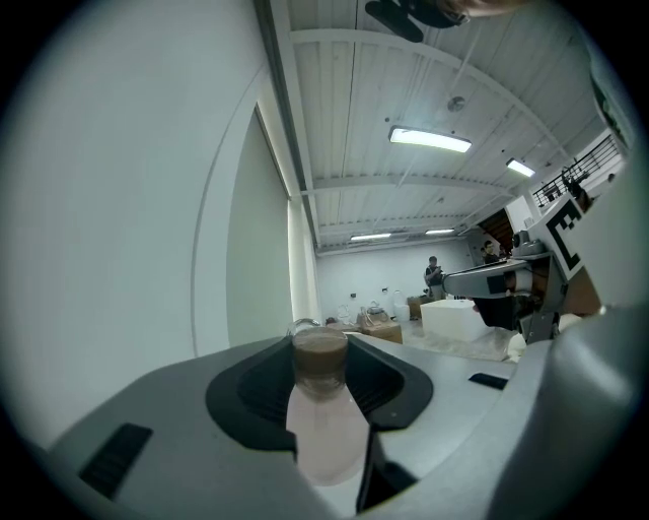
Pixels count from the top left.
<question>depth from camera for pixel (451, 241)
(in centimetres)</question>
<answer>The camera is 505.2 cm from pixel (451, 241).</answer>
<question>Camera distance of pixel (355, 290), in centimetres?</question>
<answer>Around 490.1 cm.</answer>
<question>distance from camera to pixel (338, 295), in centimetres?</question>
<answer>It's 489.1 cm away.</answer>
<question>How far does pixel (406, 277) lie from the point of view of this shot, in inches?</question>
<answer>It's roughly 194.2 in from the lens.</answer>
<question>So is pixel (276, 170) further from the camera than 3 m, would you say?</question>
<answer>No</answer>
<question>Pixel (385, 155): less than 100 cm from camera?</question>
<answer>No</answer>
